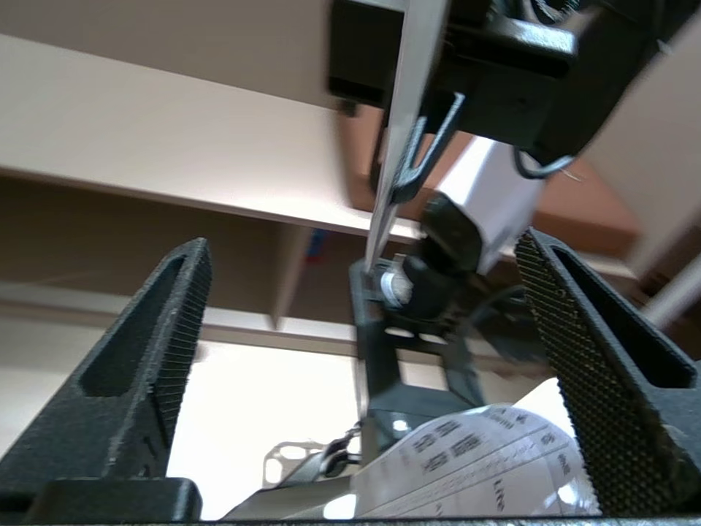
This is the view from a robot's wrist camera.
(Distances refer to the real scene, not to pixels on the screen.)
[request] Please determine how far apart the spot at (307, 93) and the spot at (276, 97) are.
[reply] Best guess: 8.1 centimetres.
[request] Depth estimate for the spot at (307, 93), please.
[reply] It's 123.7 centimetres away.
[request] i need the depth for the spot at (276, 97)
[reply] About 121.8 centimetres from the camera.
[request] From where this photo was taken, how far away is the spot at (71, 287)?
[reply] 103.3 centimetres.
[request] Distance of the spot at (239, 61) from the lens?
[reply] The spot at (239, 61) sits about 115.2 centimetres away.
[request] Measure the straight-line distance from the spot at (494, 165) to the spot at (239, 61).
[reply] I'd say 89.9 centimetres.
